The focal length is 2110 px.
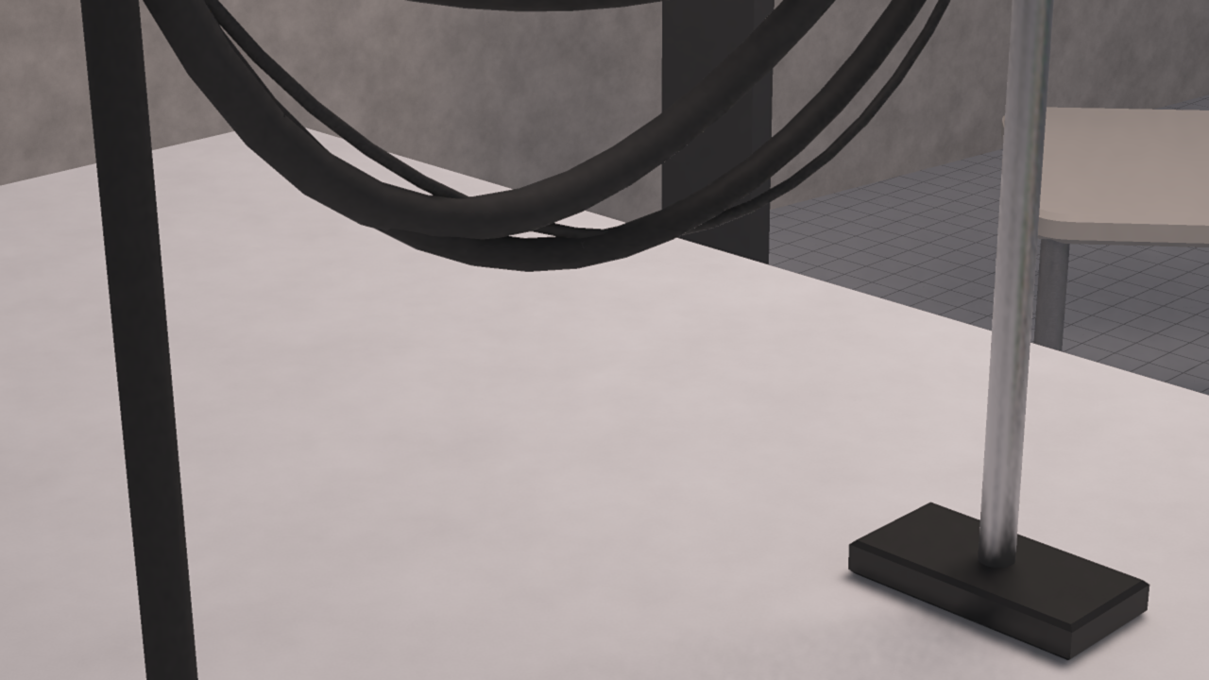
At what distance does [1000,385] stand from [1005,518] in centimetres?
5.4

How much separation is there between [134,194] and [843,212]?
10.283 feet

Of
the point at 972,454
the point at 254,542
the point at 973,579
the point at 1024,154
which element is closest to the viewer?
the point at 1024,154

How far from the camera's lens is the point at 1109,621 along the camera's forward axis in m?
0.785

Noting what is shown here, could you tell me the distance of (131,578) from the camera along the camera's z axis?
84.0 cm

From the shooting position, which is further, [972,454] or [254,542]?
[972,454]

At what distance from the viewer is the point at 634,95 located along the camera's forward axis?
130.90 inches

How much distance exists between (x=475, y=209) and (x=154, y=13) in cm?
11.4

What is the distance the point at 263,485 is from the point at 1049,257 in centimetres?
127.8

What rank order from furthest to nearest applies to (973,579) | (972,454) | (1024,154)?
(972,454), (973,579), (1024,154)

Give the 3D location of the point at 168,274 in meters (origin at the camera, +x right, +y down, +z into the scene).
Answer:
(-0.245, -0.037, 1.187)

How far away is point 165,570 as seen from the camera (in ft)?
1.706

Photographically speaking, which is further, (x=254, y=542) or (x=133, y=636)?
(x=254, y=542)

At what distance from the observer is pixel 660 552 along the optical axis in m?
0.857

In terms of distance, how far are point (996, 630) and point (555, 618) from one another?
167mm

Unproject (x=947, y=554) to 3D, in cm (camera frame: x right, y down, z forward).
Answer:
(13.3, 8.4, 82.1)

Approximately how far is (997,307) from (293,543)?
0.303 m

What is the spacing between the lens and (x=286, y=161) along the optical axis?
51.7 cm

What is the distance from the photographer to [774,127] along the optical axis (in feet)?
11.608

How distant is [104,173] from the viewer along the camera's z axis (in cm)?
48.4

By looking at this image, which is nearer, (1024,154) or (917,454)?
(1024,154)

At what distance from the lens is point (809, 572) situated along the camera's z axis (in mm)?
840

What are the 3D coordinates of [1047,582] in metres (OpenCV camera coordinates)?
(0.167, 0.092, 0.799)
